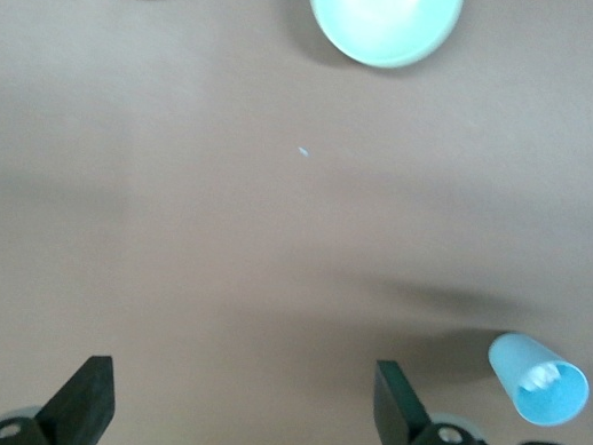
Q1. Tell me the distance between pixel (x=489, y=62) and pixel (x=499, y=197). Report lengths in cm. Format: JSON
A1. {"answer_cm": 14.7}

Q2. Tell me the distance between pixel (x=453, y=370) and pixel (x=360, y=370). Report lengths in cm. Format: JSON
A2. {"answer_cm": 11.8}

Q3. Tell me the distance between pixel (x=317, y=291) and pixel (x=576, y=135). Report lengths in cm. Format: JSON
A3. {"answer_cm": 33.3}

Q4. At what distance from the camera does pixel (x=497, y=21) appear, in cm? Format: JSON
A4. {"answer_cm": 46.2}

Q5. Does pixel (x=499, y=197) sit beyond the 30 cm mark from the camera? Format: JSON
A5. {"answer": true}

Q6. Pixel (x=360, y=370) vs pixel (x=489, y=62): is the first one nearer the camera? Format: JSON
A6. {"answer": false}

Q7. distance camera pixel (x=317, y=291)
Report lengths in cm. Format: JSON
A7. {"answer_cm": 53.1}

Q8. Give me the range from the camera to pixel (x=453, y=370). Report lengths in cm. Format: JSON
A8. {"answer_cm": 56.5}

